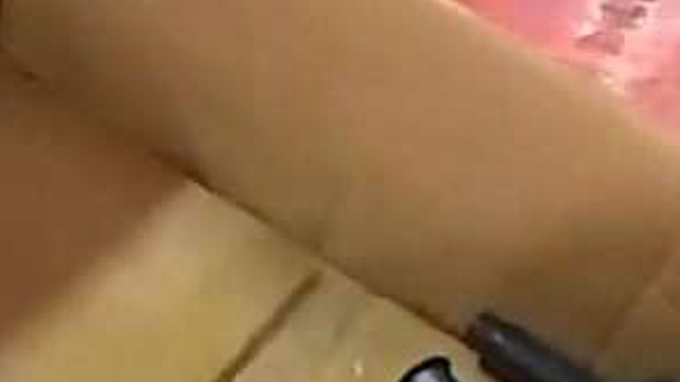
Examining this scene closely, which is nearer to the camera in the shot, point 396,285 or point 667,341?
point 667,341

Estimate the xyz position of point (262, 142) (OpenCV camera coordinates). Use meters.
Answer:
(-0.031, -0.019, 0.524)

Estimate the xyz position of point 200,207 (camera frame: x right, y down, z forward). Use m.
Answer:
(-0.058, 0.007, 0.551)

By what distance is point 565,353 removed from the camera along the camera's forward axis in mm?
506

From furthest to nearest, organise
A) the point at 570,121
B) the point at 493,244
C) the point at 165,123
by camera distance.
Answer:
the point at 165,123 → the point at 493,244 → the point at 570,121

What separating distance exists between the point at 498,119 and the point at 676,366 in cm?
11.8

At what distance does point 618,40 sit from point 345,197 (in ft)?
1.22

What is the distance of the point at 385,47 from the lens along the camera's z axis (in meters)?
0.46

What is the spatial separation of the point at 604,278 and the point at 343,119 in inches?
4.48

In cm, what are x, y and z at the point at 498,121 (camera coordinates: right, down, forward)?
(5.5, -2.4, 45.4)

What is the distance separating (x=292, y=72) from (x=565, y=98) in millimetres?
111

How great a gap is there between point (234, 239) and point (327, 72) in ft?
0.33

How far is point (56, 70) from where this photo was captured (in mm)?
565

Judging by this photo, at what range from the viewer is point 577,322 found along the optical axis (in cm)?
49.3

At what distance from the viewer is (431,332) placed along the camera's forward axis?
1.750 feet

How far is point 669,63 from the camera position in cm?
80.6

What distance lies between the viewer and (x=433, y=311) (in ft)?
1.76

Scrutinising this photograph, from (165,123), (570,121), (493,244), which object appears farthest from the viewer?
(165,123)

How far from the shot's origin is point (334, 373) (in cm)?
50.9

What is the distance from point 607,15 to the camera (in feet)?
2.86

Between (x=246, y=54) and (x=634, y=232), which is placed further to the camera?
(x=246, y=54)

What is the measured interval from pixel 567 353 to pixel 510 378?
0.081ft
